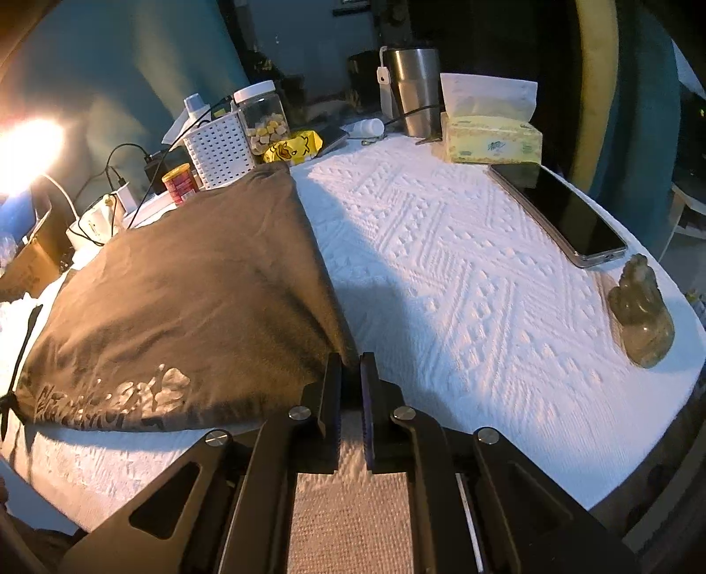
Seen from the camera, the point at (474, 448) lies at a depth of 6.0 cm.
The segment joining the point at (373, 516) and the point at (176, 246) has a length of 30.3 cm.
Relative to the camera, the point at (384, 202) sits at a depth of 24.8 cm.
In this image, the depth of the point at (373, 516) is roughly 8.6 cm.
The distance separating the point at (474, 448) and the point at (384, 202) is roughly 22.7 cm.
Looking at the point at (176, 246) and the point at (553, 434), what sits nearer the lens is the point at (553, 434).
